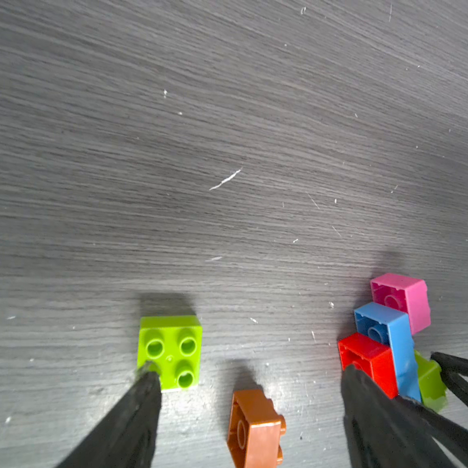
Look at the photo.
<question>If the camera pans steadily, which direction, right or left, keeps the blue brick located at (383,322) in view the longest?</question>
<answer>Right.</answer>
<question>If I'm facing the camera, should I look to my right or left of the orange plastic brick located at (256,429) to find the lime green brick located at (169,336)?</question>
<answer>Right.</answer>
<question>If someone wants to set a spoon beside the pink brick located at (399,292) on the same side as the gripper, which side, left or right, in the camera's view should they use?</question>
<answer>Left.</answer>
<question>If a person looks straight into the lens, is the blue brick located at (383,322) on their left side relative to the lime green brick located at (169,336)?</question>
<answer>Yes.</answer>
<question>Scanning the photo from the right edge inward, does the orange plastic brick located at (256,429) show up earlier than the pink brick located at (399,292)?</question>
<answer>No.</answer>
